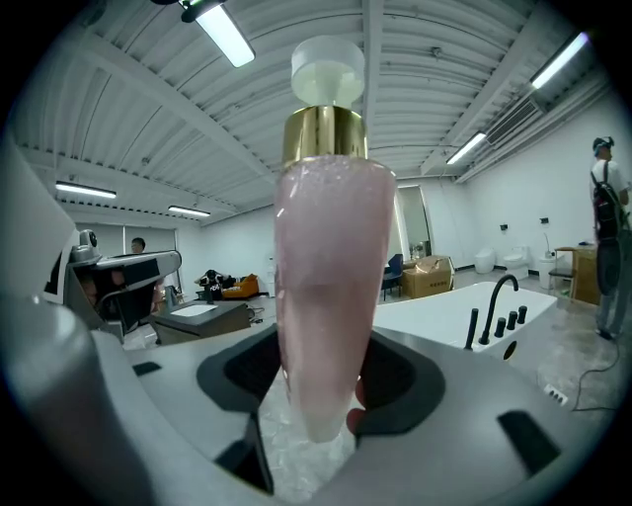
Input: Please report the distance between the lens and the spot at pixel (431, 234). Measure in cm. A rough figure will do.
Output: 365
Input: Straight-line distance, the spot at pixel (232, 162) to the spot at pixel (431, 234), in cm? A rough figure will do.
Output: 512
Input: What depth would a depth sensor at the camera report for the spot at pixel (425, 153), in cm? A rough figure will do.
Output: 262
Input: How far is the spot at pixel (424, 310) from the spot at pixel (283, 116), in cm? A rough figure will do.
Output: 273
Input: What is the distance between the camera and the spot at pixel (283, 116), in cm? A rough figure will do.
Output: 155
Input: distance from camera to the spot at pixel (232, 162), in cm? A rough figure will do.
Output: 229
